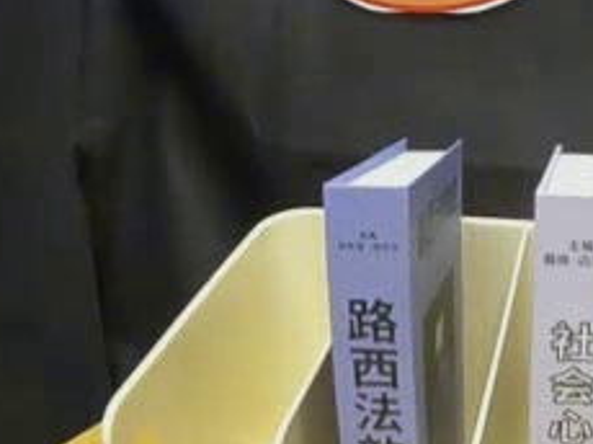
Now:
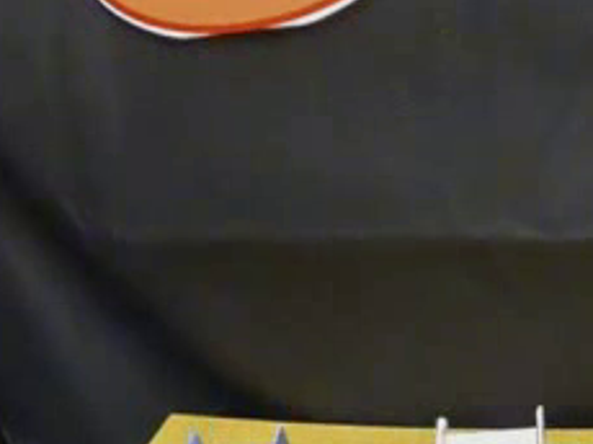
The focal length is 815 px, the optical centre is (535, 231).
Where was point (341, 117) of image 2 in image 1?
[479, 79]
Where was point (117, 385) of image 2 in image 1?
hidden
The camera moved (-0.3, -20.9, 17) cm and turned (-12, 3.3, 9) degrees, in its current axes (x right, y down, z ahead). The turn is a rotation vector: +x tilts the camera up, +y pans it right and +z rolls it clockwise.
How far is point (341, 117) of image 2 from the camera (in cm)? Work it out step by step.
In image 1: (479, 79)
Lens distortion: too large to triangulate
Depth by eye ≈ 51.1 cm
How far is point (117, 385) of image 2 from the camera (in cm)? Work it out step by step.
In image 1: hidden, so can't triangulate
Depth by eye ≈ 64.0 cm
